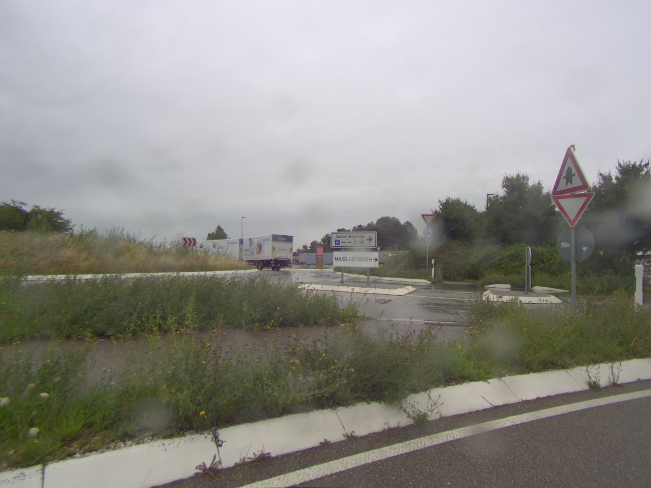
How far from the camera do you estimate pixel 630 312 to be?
579cm

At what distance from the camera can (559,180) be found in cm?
690

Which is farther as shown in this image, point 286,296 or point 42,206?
point 42,206

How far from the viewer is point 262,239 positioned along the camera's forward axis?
4240 cm

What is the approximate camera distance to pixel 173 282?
24.4 ft

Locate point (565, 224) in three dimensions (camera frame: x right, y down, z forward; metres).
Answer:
(3.94, -0.31, 6.81)

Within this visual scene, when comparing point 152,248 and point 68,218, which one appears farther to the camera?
point 68,218

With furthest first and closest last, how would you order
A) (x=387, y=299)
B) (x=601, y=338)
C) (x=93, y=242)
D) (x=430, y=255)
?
(x=430, y=255) > (x=93, y=242) > (x=387, y=299) > (x=601, y=338)

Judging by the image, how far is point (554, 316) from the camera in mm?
5470

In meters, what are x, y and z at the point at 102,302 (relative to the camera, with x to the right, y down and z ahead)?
(-3.50, 0.89, 6.11)

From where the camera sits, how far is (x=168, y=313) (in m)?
6.20

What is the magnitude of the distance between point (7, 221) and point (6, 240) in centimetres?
1217

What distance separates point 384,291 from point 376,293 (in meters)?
0.30

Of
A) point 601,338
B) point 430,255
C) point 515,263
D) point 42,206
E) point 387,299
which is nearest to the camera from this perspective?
point 601,338

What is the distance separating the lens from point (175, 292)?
6.66m

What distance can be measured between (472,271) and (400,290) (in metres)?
14.0

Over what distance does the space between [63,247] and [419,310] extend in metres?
19.2

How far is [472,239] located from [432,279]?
1525 centimetres

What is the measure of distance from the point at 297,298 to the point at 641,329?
5.14 meters

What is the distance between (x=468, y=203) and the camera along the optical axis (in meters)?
42.7

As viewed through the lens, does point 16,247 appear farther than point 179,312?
Yes

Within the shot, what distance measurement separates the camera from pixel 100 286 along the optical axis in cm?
678

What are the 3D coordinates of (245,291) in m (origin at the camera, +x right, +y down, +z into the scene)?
(-1.56, 0.89, 7.73)
